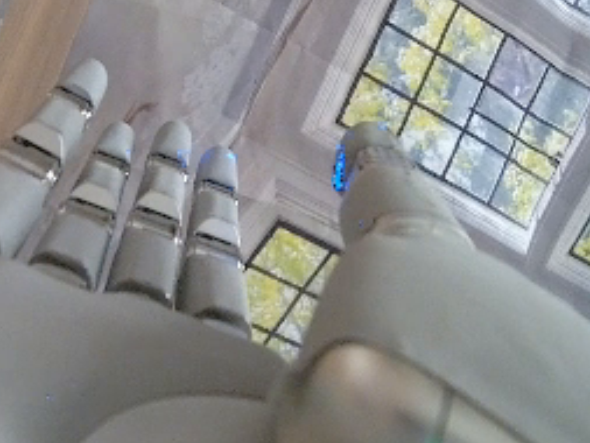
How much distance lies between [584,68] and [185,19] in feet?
1.508

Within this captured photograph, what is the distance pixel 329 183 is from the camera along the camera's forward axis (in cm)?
58.4

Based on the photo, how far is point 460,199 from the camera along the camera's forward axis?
2.094 ft

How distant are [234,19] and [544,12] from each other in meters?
0.351

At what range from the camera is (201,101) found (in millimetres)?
529

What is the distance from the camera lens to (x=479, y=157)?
0.639 meters

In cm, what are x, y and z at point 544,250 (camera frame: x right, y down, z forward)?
(27.7, 2.6, 69.9)

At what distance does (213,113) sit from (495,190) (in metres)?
0.333

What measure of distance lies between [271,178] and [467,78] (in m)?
0.241

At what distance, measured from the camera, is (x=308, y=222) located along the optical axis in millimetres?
585

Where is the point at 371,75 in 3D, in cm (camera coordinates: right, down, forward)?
(7.6, -14.7, 58.2)

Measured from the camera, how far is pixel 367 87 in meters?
0.583

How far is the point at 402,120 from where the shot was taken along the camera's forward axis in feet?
1.973

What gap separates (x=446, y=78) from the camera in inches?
24.05

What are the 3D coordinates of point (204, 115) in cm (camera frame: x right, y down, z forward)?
(-9.8, -10.4, 53.2)

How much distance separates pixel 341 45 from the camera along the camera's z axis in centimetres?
56.7

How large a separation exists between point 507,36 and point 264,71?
0.276 metres
